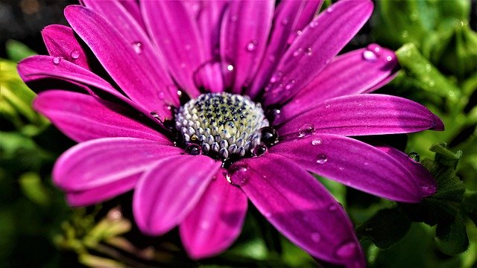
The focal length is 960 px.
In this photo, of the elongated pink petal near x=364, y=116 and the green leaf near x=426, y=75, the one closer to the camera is the elongated pink petal.
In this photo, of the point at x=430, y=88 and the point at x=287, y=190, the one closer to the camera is the point at x=287, y=190.
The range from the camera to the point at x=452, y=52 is 144 millimetres.
